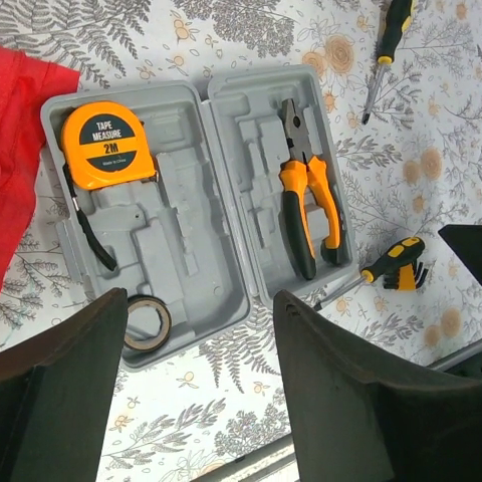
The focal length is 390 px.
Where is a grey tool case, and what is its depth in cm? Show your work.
Pixel: (196, 238)
Edge pixels: (170, 82), (228, 328)
Size in pixels = sqrt((228 - 170)^2 + (328 - 82)^2) = 253 px
Real size: about 19.9 cm
Depth = focal length * real size / size in pixels = 390 * 19.9 / 253 = 30.7 cm
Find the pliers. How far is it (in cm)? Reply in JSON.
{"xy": [304, 171], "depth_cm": 35.0}
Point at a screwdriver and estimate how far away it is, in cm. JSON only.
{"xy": [385, 59], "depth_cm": 41.9}
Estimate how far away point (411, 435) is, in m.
0.055
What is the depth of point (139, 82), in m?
0.307
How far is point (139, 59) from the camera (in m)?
0.307
